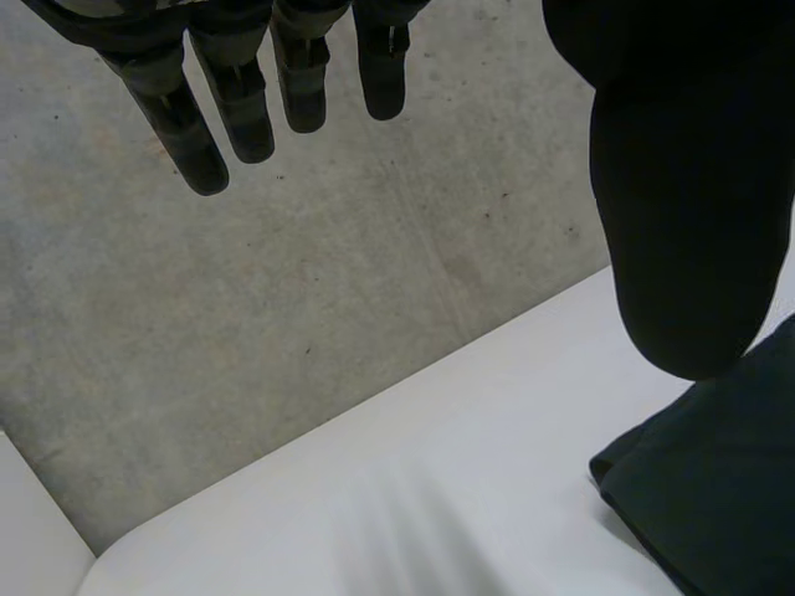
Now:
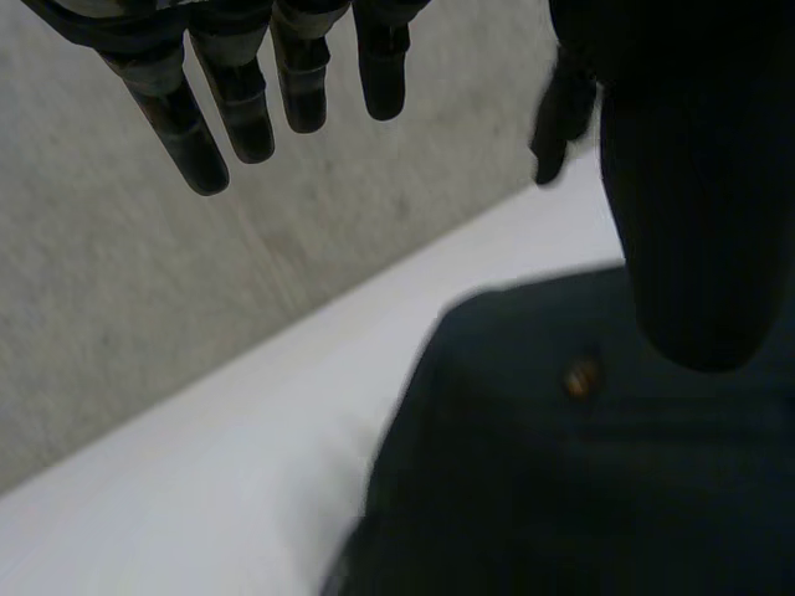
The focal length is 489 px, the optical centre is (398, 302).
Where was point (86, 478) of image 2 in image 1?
[301, 472]
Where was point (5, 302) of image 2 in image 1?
[236, 314]
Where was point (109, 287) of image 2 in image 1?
[314, 304]
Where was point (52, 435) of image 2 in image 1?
[262, 430]
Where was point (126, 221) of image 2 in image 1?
[331, 247]
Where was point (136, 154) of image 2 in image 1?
[342, 188]
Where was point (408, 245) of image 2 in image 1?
[576, 271]
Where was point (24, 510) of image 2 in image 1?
[251, 493]
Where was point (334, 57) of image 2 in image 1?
[515, 94]
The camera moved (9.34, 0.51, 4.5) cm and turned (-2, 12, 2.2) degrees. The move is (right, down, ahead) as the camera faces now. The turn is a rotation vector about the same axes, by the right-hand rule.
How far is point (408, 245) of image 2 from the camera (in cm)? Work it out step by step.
Same point in image 1: (576, 271)
Lens distortion: small
Corrected for the turn = (576, 271) rotated by (2, -12, -2.2) degrees = (466, 251)
Disparity in x = 466 - 408 = 58 px
Pixels from centre = 466 - 398 = 68 px
Depth = (focal length × move right - pixels from centre × move ahead) / disparity = (489 × 9.34 - 68 × 4.5) / 58 = (4567.26 - 306) / 58 = 4261.26 / 58 = 73.5 cm
